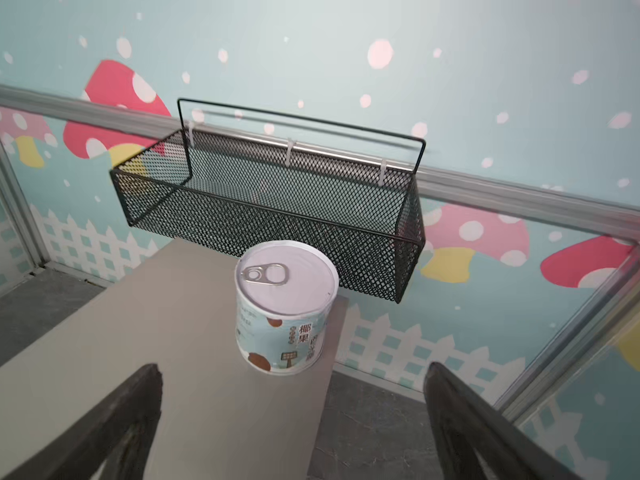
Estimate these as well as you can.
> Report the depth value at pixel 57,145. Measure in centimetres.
51.8 cm
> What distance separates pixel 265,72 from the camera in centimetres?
38.8 cm
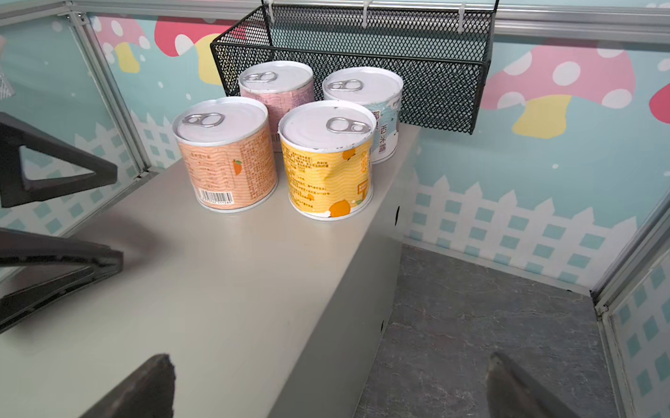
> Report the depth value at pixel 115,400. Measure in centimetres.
7.5 cm
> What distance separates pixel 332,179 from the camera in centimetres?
23.0 cm
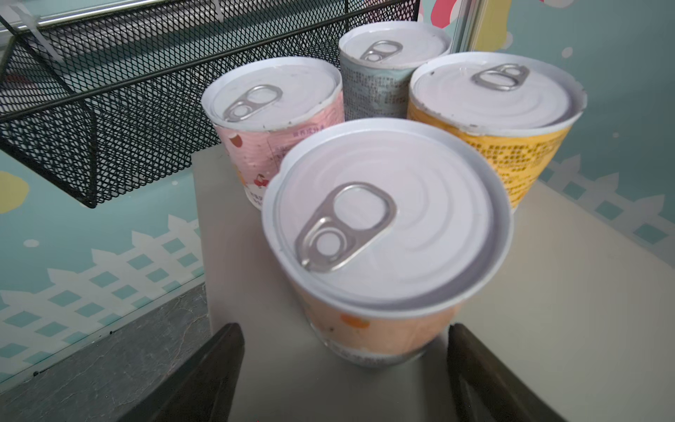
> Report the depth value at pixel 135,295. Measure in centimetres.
48.9 cm
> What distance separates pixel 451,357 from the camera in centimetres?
9.1 cm
